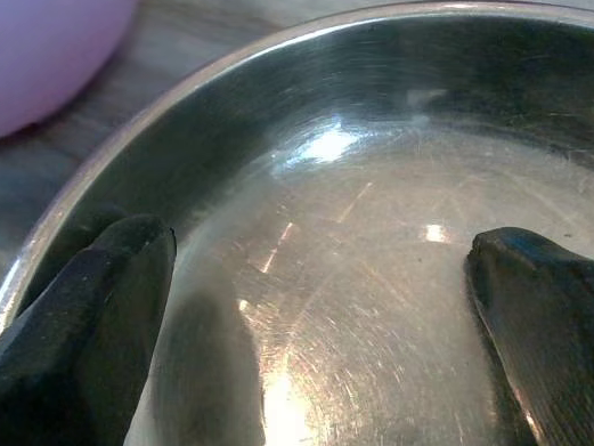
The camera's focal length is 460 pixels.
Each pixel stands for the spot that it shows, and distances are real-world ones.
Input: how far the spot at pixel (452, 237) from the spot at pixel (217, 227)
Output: 57 millimeters
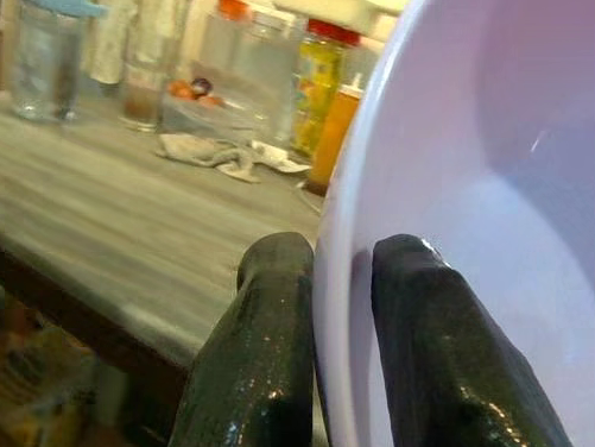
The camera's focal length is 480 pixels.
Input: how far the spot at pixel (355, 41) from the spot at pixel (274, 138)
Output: 244 millimeters
